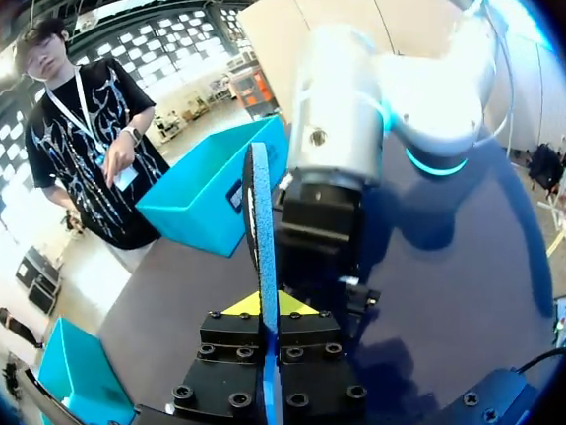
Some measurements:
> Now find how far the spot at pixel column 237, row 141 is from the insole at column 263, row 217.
Roughly 63.1 centimeters in a straight line.
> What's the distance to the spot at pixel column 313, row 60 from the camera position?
Depth: 16.4 centimeters.
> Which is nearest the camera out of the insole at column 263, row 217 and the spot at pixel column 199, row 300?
Going with the insole at column 263, row 217.
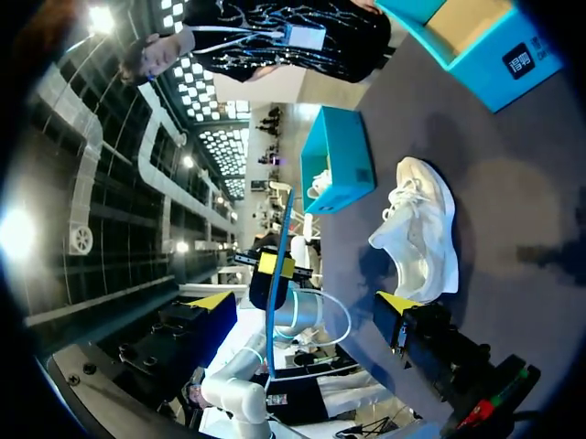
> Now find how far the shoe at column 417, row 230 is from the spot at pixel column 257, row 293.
Roughly 27.9 centimeters in a straight line.
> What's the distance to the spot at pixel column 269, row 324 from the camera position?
Depth: 20.4 centimeters.
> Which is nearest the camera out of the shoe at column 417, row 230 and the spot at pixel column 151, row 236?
Going with the shoe at column 417, row 230.
